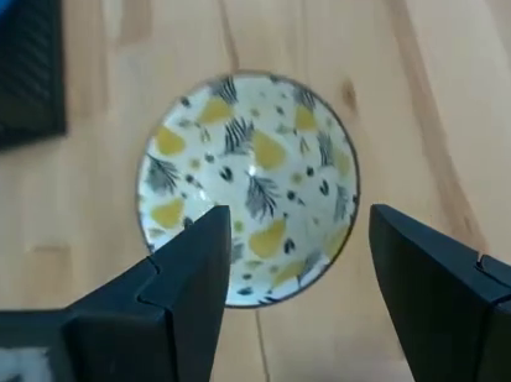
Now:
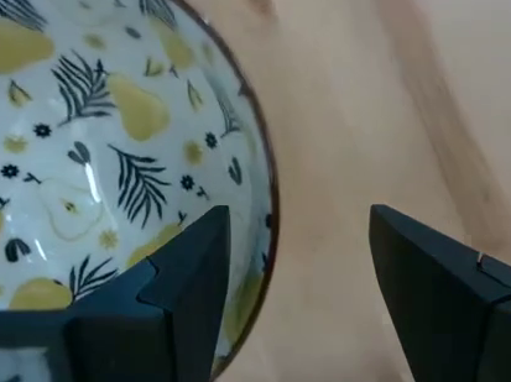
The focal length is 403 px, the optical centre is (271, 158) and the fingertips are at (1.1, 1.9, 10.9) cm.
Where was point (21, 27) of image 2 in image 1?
[224, 102]
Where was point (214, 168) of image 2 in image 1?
[309, 187]
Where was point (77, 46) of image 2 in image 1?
[244, 114]
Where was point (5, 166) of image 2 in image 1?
[188, 175]
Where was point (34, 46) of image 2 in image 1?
[223, 112]
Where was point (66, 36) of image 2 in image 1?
[241, 109]
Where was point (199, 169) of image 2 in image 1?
[299, 188]
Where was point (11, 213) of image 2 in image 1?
[187, 203]
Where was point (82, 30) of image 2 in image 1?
[251, 106]
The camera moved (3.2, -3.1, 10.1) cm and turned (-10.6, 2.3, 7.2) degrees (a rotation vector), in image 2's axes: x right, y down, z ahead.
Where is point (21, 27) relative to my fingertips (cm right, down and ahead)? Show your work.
Match in image 1: (224, 102)
Lens distortion: small
Without the rotation = (224, 102) rotated by (10.6, -2.3, -7.2) degrees = (193, 31)
Disparity in x = 193 - 21 = 172 px
Pixels from centre = 193 - 271 = -78 px
Depth = (focal length * move right - pixels from centre * move ahead) / disparity = (403 * 3.2 - (-78) * 10.1) / 172 = (1289.6 - (-787.8)) / 172 = 2077.4 / 172 = 12.1 cm
Right of the camera = (x - centre x) * depth / focal length = (21 - 271) * 12.1 / 403 = -7.5 cm
Down from the camera = (y - centre y) * depth / focal length = (27 - 158) * 12.1 / 403 = -3.9 cm
Offset = (right, down, depth) - fingertips = (-7.5, -3.9, 12.1) - (1.1, 1.9, 10.9) = (-8.6, -5.8, 1.2) cm
Would the fingertips close on that exact spot? no
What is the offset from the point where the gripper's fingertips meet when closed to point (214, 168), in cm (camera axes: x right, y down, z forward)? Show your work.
Match in image 1: (309, 187)
Lens distortion: small
Without the rotation = (309, 187) rotated by (10.6, -2.3, -7.2) degrees = (292, 108)
Disparity in x = 292 - 214 = 78 px
Pixels from centre = 292 - 271 = 21 px
Depth = (focal length * move right - pixels from centre * move ahead) / disparity = (403 * 3.2 - 21 * 10.1) / 78 = (1289.6 - 212.1) / 78 = 1077.5 / 78 = 13.8 cm
Right of the camera = (x - centre x) * depth / focal length = (214 - 271) * 13.8 / 403 = -2.0 cm
Down from the camera = (y - centre y) * depth / focal length = (168 - 158) * 13.8 / 403 = 0.3 cm
Offset = (right, down, depth) - fingertips = (-2.0, 0.3, 13.8) - (1.1, 1.9, 10.9) = (-3.1, -1.6, 2.9) cm
Would the fingertips close on that exact spot? no
